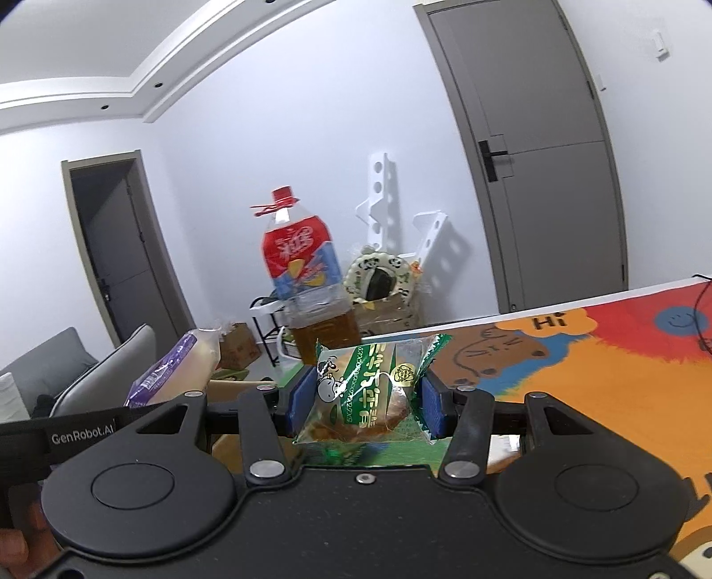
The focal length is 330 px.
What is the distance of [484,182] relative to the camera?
65.43 inches

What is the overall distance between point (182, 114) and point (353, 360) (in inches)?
112.28

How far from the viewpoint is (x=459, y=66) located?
57.47 inches

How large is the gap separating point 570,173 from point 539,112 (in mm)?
373

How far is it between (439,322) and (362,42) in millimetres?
1805

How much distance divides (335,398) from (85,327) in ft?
7.92

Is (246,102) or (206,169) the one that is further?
(206,169)

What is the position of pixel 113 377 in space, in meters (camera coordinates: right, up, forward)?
(-0.395, -0.130, 0.398)

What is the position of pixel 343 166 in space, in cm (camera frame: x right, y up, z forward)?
(-13.0, 76.3, 187.9)

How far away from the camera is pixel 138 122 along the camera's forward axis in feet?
6.91

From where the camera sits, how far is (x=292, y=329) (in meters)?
0.50

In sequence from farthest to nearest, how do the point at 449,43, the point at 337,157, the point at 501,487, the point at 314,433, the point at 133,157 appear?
the point at 133,157, the point at 337,157, the point at 449,43, the point at 314,433, the point at 501,487

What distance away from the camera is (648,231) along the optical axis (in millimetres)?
1155

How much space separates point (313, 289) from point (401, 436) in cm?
37.6

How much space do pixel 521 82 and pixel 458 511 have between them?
1.97 meters

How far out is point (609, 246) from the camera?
4.993 ft

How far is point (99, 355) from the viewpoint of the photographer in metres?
1.71

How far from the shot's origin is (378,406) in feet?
0.40

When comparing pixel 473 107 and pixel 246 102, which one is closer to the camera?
pixel 473 107

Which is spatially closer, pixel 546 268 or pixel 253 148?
pixel 546 268

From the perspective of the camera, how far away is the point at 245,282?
95.68 inches

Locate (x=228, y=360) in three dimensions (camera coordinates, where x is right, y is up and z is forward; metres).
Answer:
(-1.104, -0.528, 2.476)

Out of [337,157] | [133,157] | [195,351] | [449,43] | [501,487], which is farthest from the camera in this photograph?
[133,157]
